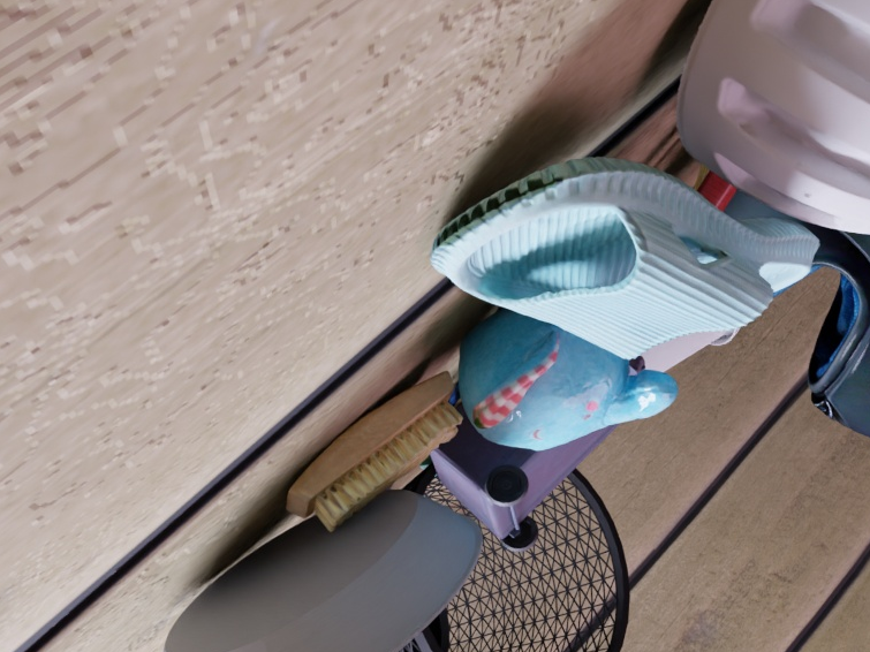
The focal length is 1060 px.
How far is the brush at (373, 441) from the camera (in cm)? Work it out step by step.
Edge pixels: (286, 509), (454, 388)
Real span across the view ~ 12.3 cm
Span in pixels = sqrt((454 - 286)**2 + (509 - 388)**2) = 207 px
Distance from the camera = focal length * real span / span in pixels = 1060 * 12.3 / 207 = 63.0 cm
